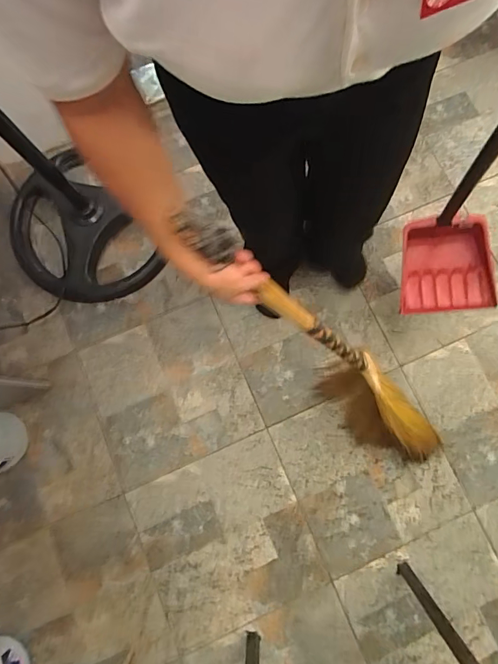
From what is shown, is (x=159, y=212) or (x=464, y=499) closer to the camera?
(x=159, y=212)

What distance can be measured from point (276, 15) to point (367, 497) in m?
1.119

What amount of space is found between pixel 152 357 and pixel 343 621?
83.8 centimetres

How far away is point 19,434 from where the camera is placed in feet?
3.802

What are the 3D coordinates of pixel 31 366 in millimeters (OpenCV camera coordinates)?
(-611, 94, 1244)

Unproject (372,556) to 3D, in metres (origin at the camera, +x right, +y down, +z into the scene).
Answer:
(0.320, 0.574, 1.084)

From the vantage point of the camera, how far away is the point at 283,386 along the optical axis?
3.835 ft

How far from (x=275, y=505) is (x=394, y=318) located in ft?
1.994

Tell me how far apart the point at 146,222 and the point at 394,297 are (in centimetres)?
91.7

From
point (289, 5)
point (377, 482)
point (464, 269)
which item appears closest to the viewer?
point (289, 5)

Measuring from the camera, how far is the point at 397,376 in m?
1.163

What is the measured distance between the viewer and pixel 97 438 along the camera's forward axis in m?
1.186

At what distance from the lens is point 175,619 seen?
1097mm

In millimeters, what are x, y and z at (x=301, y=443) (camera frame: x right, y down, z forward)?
(144, 298, 1141)

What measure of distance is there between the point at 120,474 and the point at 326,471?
549 millimetres

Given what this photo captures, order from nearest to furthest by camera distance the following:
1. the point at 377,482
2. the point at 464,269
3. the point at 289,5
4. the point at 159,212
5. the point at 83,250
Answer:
the point at 289,5, the point at 159,212, the point at 464,269, the point at 377,482, the point at 83,250

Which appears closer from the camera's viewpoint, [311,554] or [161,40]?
[161,40]

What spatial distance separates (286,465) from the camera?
113.5 cm

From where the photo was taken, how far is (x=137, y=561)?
3.673 feet

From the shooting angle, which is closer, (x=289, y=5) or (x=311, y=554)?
(x=289, y=5)

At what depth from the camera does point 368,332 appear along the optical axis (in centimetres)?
118.9

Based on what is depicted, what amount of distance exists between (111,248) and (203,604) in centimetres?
99.0

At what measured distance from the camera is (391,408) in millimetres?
956
